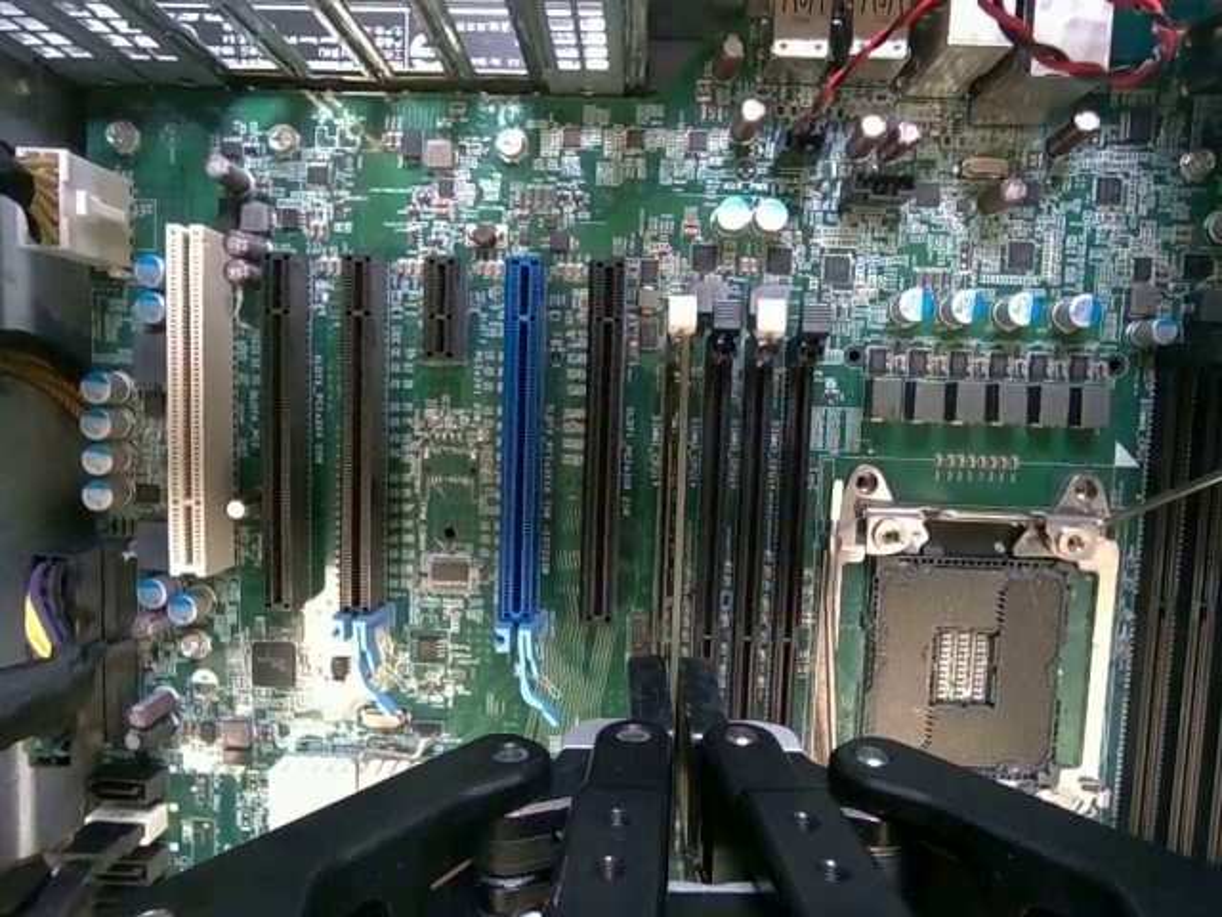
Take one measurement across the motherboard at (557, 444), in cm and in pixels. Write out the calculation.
Physical size ≈ 26.3 cm
Opposite edges: (123, 467), (1149, 414)
Apparent size = √((1149 - 123)² + (467 - 414)²) = 1027 px
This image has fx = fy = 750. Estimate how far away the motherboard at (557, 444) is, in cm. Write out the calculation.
Distance = focal length × physical size / apparent size = 750 × 26.3 / 1027 = 19.2 cm
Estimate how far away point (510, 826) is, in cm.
9.7
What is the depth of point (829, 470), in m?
0.191
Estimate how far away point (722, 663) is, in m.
0.194
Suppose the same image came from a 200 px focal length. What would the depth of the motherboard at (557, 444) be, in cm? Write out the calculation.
Distance = focal length × physical size / apparent size = 200 × 26.3 / 1027 = 5.1 cm
